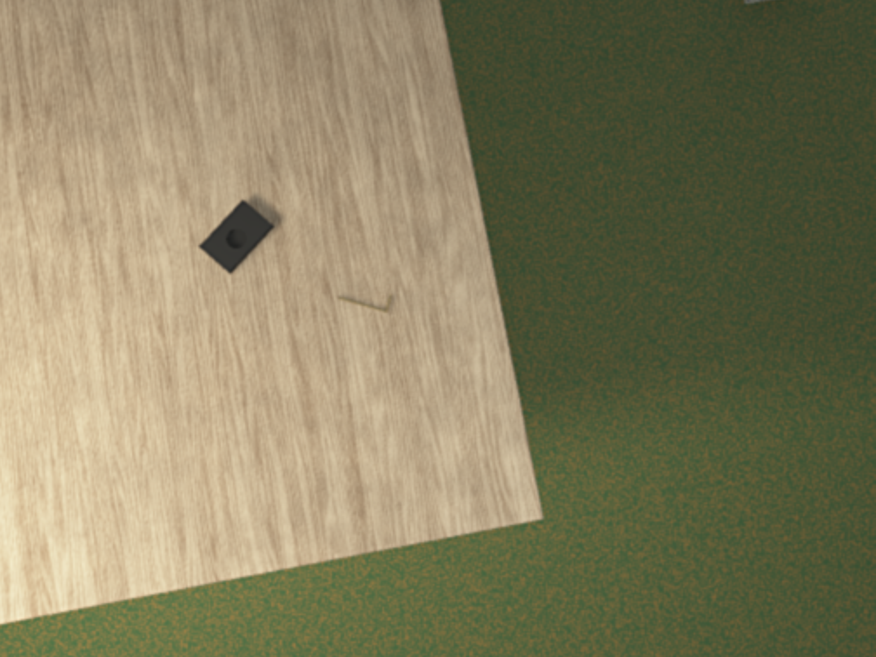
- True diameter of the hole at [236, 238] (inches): 1.1in
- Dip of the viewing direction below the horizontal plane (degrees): 84°
